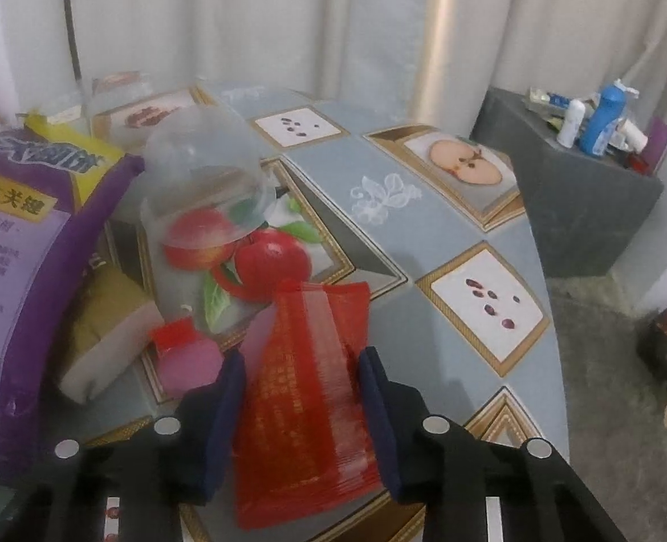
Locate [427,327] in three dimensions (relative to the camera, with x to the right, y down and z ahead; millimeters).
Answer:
(44, 26, 158)

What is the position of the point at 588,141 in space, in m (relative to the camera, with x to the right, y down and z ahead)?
(0.562, -0.280, 0.576)

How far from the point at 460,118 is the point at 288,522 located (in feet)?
3.11

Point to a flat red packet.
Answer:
(306,411)

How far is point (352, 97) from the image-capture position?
905mm

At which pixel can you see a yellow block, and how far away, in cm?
(108, 320), 11.0 cm

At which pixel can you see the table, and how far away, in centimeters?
(438,253), 19.3 centimeters

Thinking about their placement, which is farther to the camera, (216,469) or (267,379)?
(267,379)

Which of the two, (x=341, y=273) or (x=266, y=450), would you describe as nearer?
(x=266, y=450)

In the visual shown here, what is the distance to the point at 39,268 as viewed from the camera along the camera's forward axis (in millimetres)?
91

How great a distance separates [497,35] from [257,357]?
0.92 metres

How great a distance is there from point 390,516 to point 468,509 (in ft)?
0.21

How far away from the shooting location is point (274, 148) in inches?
9.93

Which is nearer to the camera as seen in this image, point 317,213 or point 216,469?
point 216,469

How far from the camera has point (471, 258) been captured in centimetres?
19.4

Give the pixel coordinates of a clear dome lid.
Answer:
(199,173)

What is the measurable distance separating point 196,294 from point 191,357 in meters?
0.04

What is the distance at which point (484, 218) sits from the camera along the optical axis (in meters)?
0.22

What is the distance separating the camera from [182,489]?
59mm

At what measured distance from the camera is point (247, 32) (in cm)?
81.3

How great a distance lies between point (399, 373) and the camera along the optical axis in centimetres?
14.1
